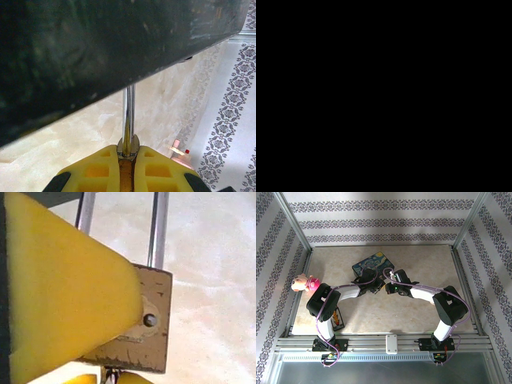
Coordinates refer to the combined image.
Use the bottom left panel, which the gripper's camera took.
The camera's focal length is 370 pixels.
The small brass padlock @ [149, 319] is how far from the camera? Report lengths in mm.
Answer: 92mm
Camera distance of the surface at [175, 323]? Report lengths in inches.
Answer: 6.0in
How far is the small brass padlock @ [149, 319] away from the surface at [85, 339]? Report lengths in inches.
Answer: 1.1in
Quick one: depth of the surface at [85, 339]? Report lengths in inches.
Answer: 2.6in
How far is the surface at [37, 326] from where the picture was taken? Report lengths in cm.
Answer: 6.0cm
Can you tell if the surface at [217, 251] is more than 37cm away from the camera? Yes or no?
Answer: no
